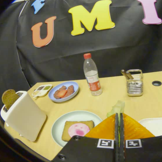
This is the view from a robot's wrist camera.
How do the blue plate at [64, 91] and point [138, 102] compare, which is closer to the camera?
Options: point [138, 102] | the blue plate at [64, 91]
point [138, 102]
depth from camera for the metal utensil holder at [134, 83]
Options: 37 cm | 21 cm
37 cm
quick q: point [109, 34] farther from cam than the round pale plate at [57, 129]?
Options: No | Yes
Yes
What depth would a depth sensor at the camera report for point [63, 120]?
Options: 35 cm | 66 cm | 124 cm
35 cm
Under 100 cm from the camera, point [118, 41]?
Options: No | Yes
Yes
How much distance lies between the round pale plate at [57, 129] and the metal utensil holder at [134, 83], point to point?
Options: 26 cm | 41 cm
41 cm
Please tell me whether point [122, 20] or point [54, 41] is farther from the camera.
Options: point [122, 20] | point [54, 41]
point [54, 41]
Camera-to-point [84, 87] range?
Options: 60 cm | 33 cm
60 cm
